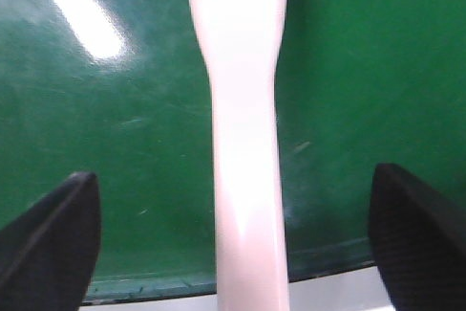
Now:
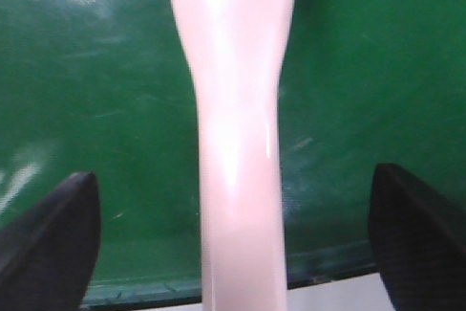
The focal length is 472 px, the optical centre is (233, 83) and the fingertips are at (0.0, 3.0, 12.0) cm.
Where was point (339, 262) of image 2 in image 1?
[338, 260]
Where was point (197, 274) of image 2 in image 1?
[211, 269]
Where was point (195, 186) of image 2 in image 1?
[209, 185]
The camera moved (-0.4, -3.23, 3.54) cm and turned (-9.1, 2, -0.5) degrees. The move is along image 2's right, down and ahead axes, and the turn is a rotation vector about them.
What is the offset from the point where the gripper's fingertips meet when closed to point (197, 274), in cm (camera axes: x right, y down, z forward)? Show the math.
Match in image 1: (211, 269)
Lens distortion: small
Corrected for the turn = (211, 269) rotated by (9.1, -2, 0.5) degrees = (195, 187)
Parallax in y = 187 − 274 = -87 px
Pixels from centre = 187 − 83 = 104 px
Depth = (focal length × move down − pixels from centre × move ahead) / parallax = (472 × (-3.23) − 104 × 3.54) / (-87) = (-1524.56 − 368.16) / (-87) = -1892.72 / (-87) = 21.8 cm
Right of the camera = (x − centre x) × depth / focal length = (197 − 233) × 21.8 / 472 = -1.7 cm
Down from the camera = (y − centre y) × depth / focal length = (274 − 83) × 21.8 / 472 = 8.8 cm
Offset = (right, down, depth) − fingertips = (-1.7, 8.8, 21.8) − (0.0, 3.0, 12.0) = (-1.7, 5.8, 9.8) cm
If I closed now, would that point be between the fingertips? no
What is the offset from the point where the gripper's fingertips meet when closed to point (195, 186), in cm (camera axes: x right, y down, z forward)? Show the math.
Match in image 1: (209, 185)
Lens distortion: small
Corrected for the turn = (209, 185) rotated by (9.1, -2, 0.5) degrees = (193, 108)
Parallax in y = 108 − 186 = -78 px
Pixels from centre = 108 − 83 = 25 px
Depth = (focal length × move down − pixels from centre × move ahead) / parallax = (472 × (-3.23) − 25 × 3.54) / (-78) = (-1524.56 − 88.5) / (-78) = -1613.06 / (-78) = 20.7 cm
Right of the camera = (x − centre x) × depth / focal length = (195 − 233) × 20.7 / 472 = -1.7 cm
Down from the camera = (y − centre y) × depth / focal length = (186 − 83) × 20.7 / 472 = 4.5 cm
Offset = (right, down, depth) − fingertips = (-1.7, 4.5, 20.7) − (0.0, 3.0, 12.0) = (-1.7, 1.5, 8.7) cm
If I closed now, would that point be between the fingertips? no
